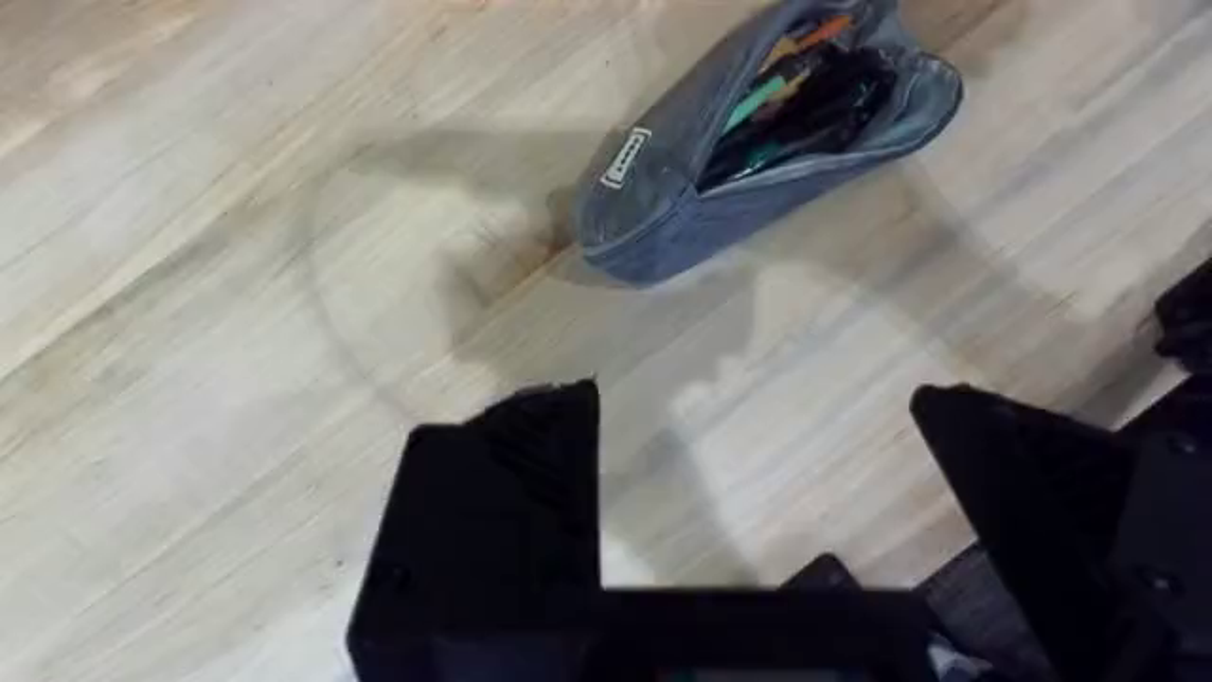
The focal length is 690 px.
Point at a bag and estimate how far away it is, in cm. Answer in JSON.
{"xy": [654, 224], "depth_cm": 36.3}
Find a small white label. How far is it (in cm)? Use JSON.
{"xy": [616, 173], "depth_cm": 39.5}
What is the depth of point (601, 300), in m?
0.448
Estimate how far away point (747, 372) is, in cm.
47.0
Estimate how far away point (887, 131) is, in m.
0.400
